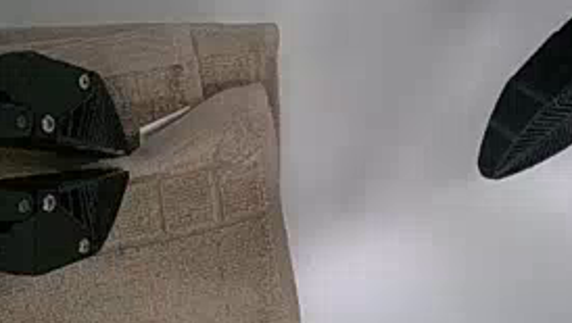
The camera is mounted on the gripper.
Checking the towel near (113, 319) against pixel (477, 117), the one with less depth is the towel near (113, 319).
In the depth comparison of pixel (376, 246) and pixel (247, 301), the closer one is pixel (247, 301).
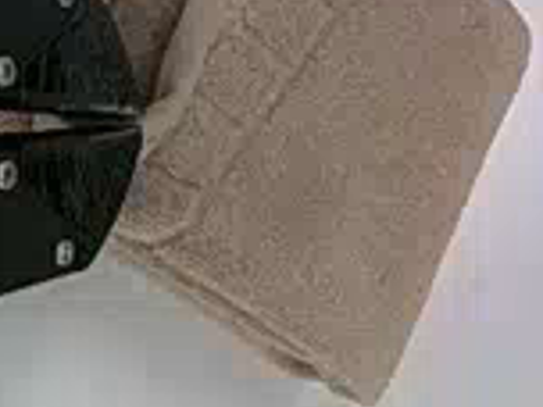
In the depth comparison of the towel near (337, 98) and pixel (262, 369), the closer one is the towel near (337, 98).
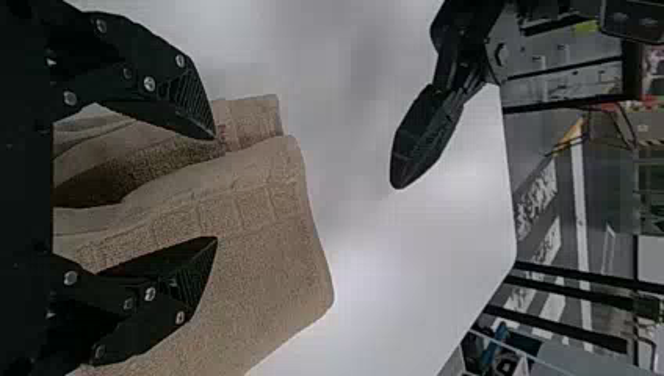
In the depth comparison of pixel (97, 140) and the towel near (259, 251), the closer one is pixel (97, 140).
